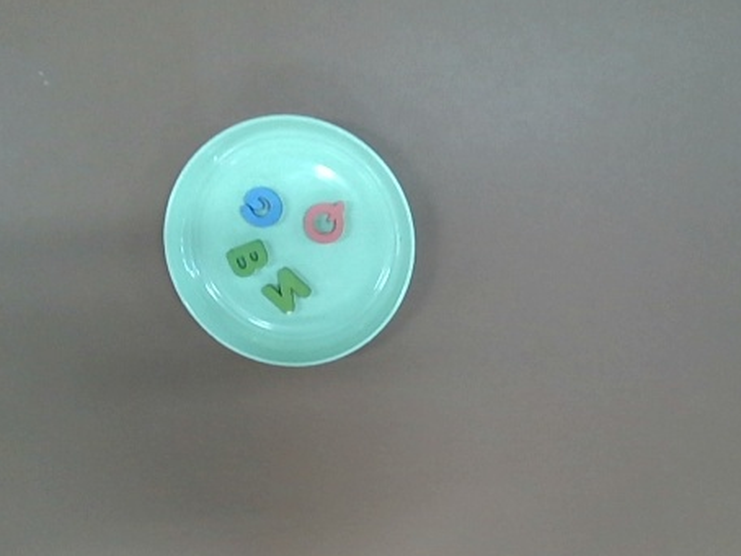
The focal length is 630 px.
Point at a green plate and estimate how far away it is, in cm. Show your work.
Location: (289, 232)
Endpoints: (165, 241), (413, 241)
Apparent size = 413 - 165 = 248 px
Physical size: about 19.6 cm
Distance = focal length * physical size / apparent size = 630 * 19.6 / 248 = 49.8 cm
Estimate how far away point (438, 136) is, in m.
0.501
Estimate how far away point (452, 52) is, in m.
0.481
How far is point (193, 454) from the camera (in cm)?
58.7
